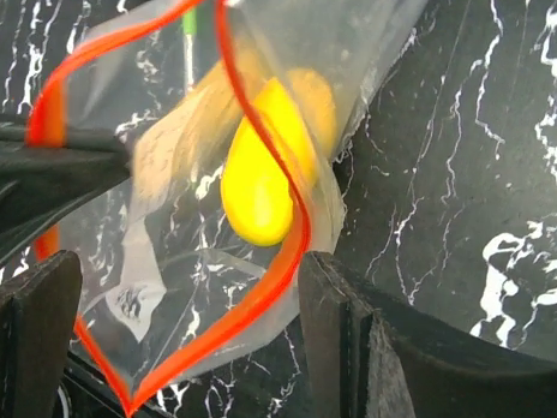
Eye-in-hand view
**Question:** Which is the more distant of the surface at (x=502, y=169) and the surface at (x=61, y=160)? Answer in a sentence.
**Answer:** Of the surface at (x=502, y=169) and the surface at (x=61, y=160), the more distant from the viewpoint is the surface at (x=502, y=169).

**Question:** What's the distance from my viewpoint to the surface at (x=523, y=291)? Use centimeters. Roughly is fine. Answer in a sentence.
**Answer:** The z-distance from the camera to the surface at (x=523, y=291) is 31cm.

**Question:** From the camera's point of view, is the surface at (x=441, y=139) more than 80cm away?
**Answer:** no

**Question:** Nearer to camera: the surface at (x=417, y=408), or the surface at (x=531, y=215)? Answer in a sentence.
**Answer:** Comparing the surface at (x=417, y=408) with the surface at (x=531, y=215), the nearer to the camera is the surface at (x=417, y=408).

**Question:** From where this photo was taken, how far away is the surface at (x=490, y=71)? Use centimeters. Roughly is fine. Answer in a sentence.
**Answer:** The surface at (x=490, y=71) lies at roughly 33cm from the camera.

